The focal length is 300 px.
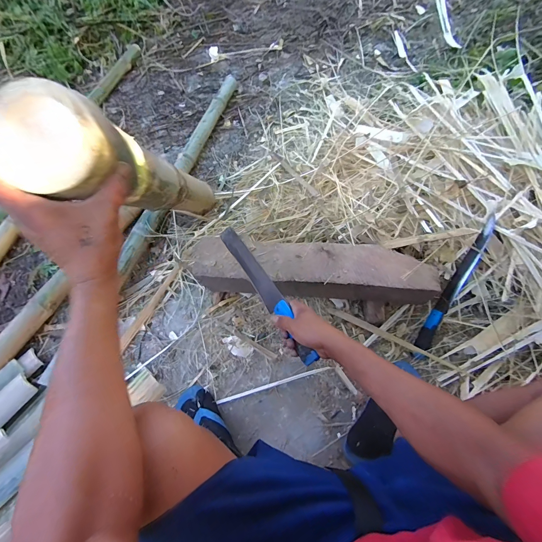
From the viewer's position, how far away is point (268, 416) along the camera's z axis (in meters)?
0.739

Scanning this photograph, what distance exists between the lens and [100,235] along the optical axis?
11.41 inches

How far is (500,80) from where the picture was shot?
0.946 meters

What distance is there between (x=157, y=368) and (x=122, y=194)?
0.598m

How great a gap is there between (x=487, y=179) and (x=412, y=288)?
0.402 m

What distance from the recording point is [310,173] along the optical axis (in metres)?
0.983

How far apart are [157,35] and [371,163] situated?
4.243 feet

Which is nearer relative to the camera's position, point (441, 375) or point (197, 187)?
point (441, 375)

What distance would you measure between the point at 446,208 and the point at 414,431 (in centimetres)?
63.7

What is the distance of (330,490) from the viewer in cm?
39.9

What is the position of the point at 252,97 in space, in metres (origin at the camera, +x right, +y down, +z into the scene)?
(-0.076, -0.721, 1.247)

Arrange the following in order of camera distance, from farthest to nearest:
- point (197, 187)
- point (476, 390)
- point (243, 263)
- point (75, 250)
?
point (197, 187), point (476, 390), point (243, 263), point (75, 250)

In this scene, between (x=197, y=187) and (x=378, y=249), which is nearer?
(x=378, y=249)

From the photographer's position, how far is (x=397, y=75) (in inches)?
50.37

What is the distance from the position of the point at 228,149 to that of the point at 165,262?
499mm

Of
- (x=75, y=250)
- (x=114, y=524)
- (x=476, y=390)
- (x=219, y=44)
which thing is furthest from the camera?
(x=219, y=44)

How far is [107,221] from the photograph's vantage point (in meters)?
0.293

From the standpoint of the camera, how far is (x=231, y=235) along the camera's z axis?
68.0 cm

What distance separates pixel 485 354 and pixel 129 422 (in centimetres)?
80.5

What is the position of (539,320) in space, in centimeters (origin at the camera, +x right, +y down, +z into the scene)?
(64.0, 11.8, 71.5)

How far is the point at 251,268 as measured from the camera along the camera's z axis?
2.076ft

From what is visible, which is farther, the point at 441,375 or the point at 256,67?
the point at 256,67

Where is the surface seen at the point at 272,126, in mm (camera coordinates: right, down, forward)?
(5, -553, 1154)
